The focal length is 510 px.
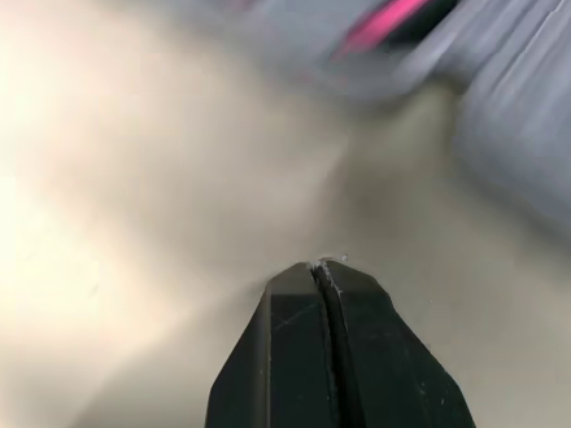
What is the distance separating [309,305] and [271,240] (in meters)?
0.035

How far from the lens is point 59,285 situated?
0.336 feet

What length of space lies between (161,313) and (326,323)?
0.140 ft

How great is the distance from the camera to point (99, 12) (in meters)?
0.131

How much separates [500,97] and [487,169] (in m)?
0.016

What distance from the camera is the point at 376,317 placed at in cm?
7.2

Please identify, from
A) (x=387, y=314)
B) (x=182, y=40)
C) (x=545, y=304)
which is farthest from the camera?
(x=182, y=40)

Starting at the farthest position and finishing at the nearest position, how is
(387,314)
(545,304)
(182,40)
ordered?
(182,40) → (545,304) → (387,314)

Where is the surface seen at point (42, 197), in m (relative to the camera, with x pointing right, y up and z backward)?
(-0.054, 0.004, -0.111)

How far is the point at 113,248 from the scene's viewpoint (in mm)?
106

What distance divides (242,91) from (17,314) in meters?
0.069

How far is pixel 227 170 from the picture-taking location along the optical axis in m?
0.114

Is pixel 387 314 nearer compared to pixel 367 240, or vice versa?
pixel 387 314

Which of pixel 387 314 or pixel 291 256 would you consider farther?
pixel 291 256

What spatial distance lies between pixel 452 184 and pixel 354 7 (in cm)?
4.7

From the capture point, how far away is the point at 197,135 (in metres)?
0.118

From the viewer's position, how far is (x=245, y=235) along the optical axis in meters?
0.108

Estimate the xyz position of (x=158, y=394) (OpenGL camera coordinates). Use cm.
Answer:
(-2.4, -3.4, -9.4)

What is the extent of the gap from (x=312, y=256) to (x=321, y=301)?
0.030 metres

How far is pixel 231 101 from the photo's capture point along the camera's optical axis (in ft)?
0.398

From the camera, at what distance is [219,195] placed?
11.2cm

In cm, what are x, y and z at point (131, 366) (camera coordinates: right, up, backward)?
(-3.0, -2.9, -9.6)
